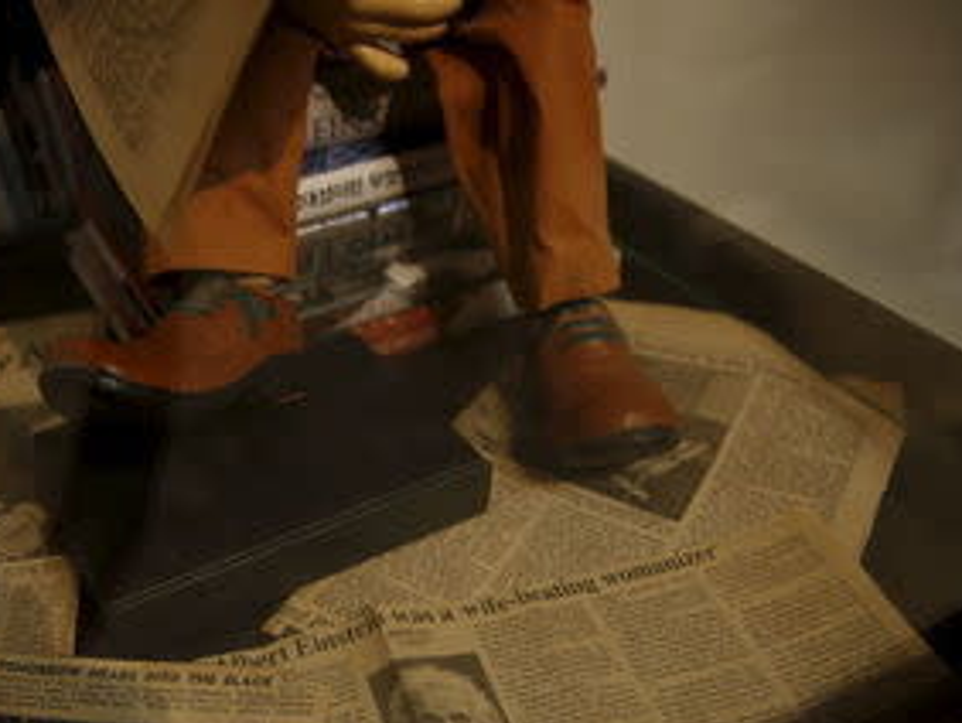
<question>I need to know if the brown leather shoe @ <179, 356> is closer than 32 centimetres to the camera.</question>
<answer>no</answer>
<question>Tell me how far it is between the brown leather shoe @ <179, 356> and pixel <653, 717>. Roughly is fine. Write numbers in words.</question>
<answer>twenty-six centimetres</answer>
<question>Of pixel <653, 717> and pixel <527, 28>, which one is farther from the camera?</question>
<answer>pixel <527, 28></answer>
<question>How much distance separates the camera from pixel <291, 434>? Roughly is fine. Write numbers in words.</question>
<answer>fifty centimetres</answer>
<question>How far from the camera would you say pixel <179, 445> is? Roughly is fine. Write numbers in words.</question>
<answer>fifty centimetres</answer>
